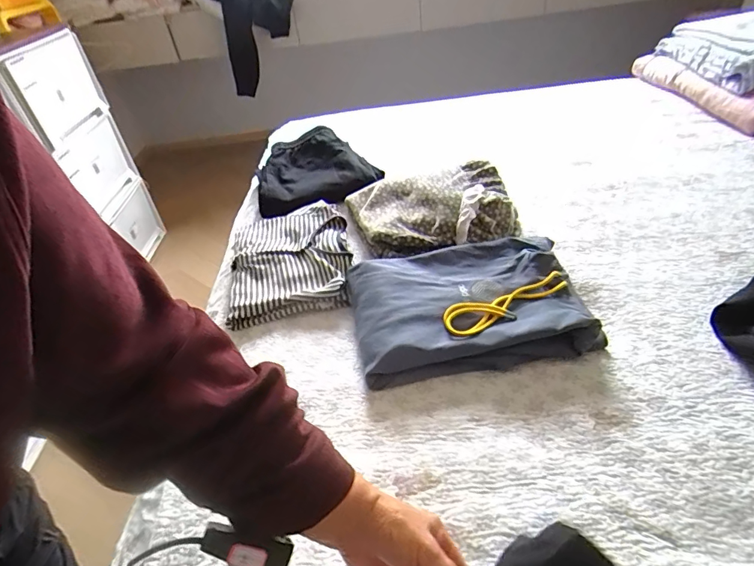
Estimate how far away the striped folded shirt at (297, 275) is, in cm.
82.2
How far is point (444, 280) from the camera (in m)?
0.651
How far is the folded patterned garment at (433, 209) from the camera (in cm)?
85.7
